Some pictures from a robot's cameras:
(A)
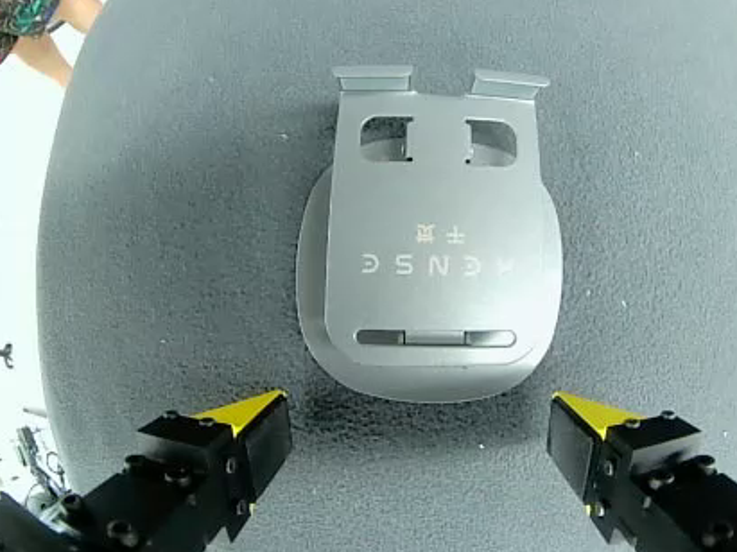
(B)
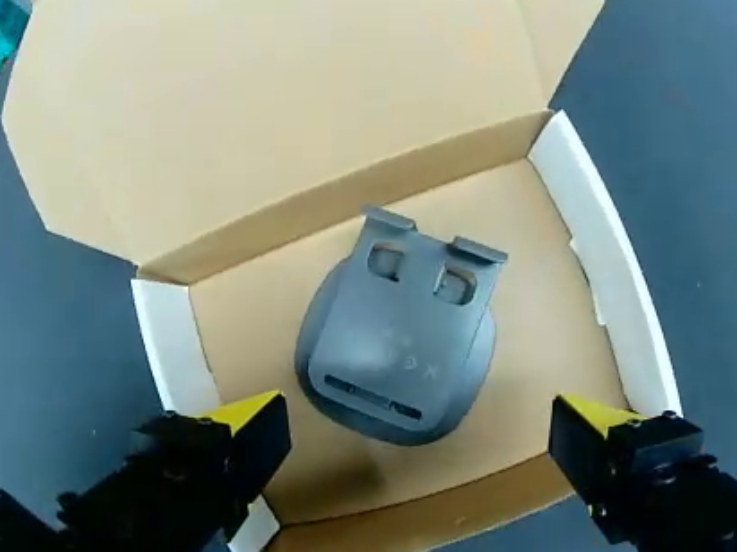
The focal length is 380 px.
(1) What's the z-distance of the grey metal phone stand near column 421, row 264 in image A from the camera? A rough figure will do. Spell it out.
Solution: ten centimetres
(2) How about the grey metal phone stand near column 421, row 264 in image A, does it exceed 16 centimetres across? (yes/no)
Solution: no
